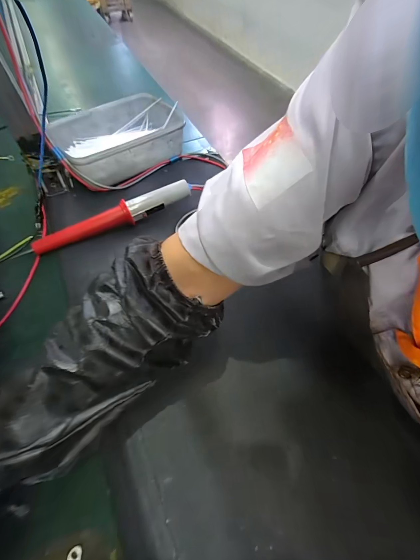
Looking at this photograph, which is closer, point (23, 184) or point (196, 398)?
point (196, 398)

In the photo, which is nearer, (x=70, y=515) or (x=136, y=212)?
(x=70, y=515)

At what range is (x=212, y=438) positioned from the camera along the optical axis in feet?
0.90

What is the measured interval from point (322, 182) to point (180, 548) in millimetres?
309

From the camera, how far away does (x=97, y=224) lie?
0.40 metres

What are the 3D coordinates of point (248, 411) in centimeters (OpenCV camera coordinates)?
(4.3, 14.4, 28.7)

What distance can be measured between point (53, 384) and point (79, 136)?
0.49 metres

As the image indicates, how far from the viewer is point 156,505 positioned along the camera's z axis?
242mm

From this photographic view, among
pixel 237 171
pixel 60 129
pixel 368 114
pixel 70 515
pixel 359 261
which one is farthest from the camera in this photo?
pixel 60 129

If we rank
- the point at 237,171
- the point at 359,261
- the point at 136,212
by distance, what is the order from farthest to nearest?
the point at 136,212
the point at 359,261
the point at 237,171

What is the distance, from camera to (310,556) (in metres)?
0.22

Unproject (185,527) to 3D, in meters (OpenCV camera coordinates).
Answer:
(-0.022, 0.220, 0.233)

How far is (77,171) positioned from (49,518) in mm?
441

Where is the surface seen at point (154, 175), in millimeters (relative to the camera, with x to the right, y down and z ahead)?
(-107, -200, 504)

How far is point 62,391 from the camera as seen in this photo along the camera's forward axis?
203mm

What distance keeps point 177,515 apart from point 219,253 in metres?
0.24

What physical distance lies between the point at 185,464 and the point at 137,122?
24.69 inches

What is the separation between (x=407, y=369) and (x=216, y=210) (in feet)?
0.64

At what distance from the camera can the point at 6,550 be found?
22.7cm

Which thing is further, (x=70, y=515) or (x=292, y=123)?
(x=70, y=515)

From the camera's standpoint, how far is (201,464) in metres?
0.26

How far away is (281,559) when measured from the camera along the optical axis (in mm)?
218

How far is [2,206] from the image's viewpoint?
0.47m
